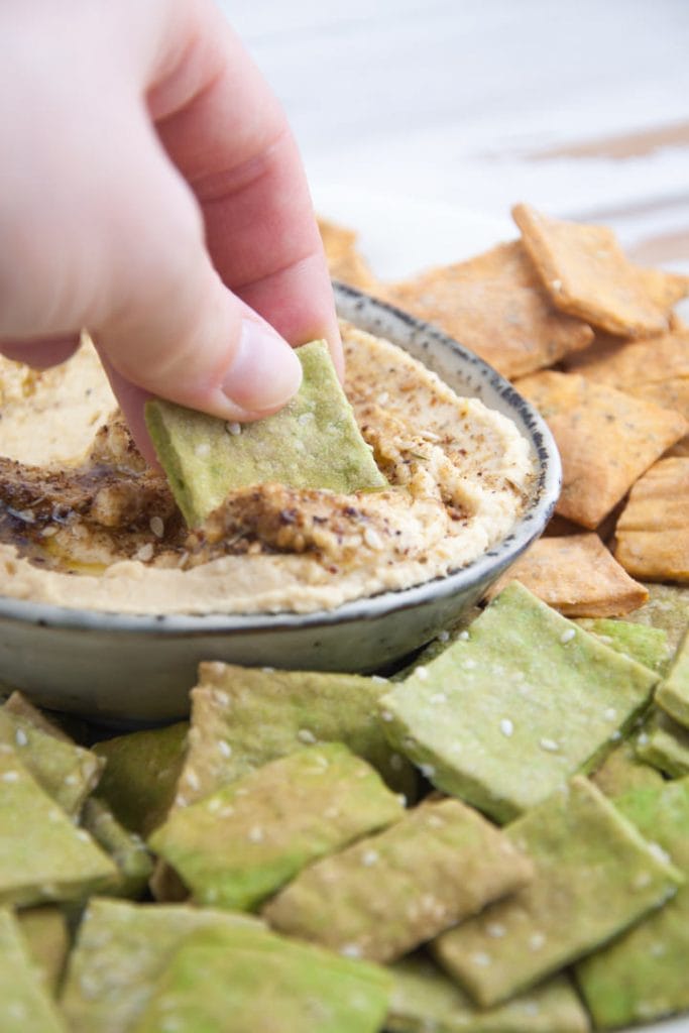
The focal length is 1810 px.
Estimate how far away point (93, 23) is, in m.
0.209
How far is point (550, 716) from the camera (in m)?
0.244
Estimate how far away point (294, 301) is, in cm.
28.9
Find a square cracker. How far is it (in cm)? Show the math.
Position in the image: (515, 705)
Edges: (397, 747), (640, 664)
Size in the image = √((640 - 397)² + (747 - 664)²) = 257 px
Real size ≈ 3.4 cm
Depth = focal length · real size / size in the image = 1810 · 3.4 / 257 = 23.9 cm
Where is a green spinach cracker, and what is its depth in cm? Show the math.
Position in the image: (265, 444)
Edges: (160, 461), (358, 430)
Size in the image = √((358 - 160)² + (461 - 430)²) = 200 px
Real size ≈ 2.9 cm
Depth = focal length · real size / size in the image = 1810 · 2.9 / 200 = 26.2 cm
